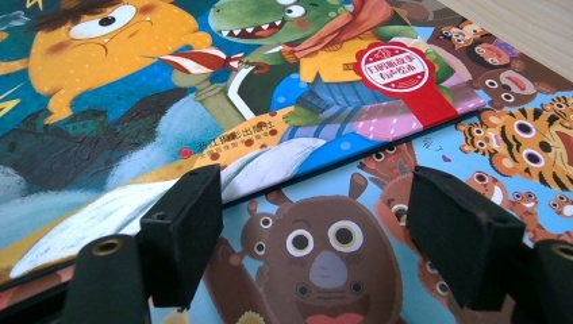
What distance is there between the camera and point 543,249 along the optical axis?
53mm

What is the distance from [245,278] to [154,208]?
44mm

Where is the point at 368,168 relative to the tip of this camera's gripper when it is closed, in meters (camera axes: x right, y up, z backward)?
(0.024, 0.004, -0.005)

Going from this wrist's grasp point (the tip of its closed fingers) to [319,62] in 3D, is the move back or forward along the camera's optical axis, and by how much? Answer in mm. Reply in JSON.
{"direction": "forward", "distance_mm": 20}

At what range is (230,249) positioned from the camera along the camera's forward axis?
0.100 metres

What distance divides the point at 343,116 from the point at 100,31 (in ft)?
0.445

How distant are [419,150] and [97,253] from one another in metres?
0.114

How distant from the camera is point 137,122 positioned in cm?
11.0

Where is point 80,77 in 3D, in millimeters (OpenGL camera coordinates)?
(-91, 37, -129)

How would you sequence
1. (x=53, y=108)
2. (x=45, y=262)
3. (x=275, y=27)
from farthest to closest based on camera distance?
(x=275, y=27) > (x=53, y=108) > (x=45, y=262)

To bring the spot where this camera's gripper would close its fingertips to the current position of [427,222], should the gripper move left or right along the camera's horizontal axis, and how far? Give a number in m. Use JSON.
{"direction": "right", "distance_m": 0.027}

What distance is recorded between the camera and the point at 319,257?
0.099 meters

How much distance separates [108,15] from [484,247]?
0.200m

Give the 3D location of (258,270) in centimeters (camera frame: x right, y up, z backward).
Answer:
(-0.9, -3.6, -9.7)

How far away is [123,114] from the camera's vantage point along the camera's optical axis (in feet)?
0.371

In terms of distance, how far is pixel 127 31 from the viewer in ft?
0.499

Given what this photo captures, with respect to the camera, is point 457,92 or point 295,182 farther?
point 457,92

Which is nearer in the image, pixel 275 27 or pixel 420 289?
pixel 420 289

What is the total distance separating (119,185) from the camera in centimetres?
9.5

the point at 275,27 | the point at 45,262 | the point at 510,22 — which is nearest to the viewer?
the point at 45,262

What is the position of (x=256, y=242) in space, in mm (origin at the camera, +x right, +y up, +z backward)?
(-10, -28, -102)

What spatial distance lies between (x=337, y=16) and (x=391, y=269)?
13.1 cm

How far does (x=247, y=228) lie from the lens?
0.342 feet

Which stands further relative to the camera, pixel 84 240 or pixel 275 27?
pixel 275 27

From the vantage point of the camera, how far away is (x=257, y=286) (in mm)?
94

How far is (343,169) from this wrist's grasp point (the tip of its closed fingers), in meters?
0.015

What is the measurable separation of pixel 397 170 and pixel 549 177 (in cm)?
5.8
